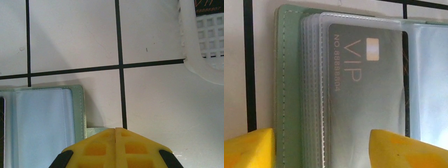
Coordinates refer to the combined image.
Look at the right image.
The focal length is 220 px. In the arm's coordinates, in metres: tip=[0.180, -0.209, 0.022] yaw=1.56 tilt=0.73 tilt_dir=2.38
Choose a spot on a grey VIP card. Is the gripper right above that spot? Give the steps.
Grey VIP card: pixel (364, 109)
Spot straight below the gripper: (320, 139)
Gap right in the picture ≈ 0.024 m
Gap up in the picture ≈ 0.011 m
Picture right, in the arm's axes = (cos(yaw), sin(yaw)) = (cos(1.56), sin(1.56)) = (0.011, 1.000)
Picture up, in the arm's axes = (-sin(yaw), cos(yaw)) = (-1.000, 0.011)
Move = gap right * picture right + gap up * picture up = 0.024 * (0.011, 1.000) + 0.011 * (-1.000, 0.011) = (-0.011, 0.024) m
New position = tip + move = (0.180, -0.209) + (-0.011, 0.024) = (0.169, -0.185) m
Distance to move = sqrt((-0.011)^2 + 0.024^2) = 0.026 m
Lined up (within 0.02 m)? 0.026 >= 0.02, so no
